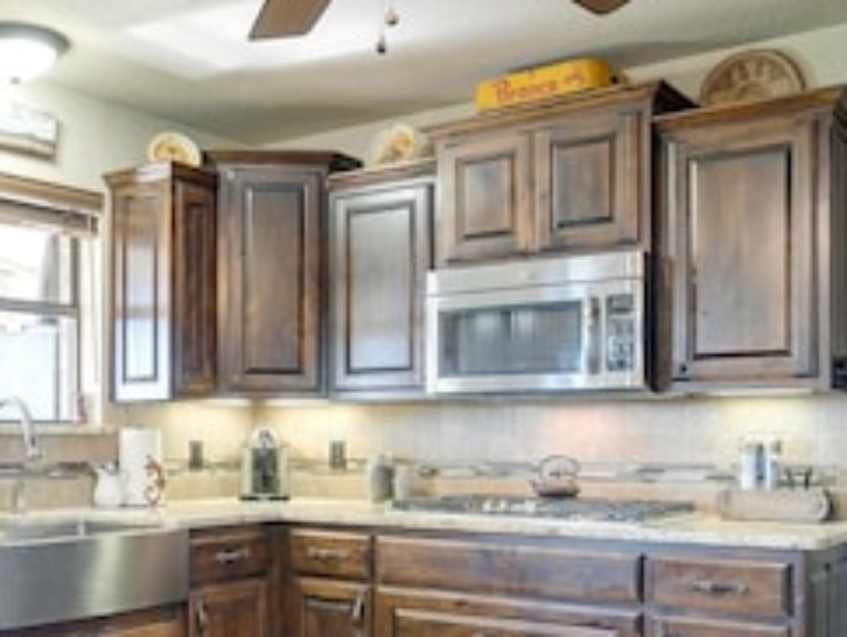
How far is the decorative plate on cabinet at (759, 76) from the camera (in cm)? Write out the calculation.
Edge pixels: (700, 86), (805, 71)
Physical size ≈ 35.2 cm
Apparent size = √((805 − 700)² + (86 − 71)²) = 106 px
Focal length ≈ 1100 px
Distance from the camera = focal length × physical size / apparent size = 1100 × 35.2 / 106 = 365.3 cm
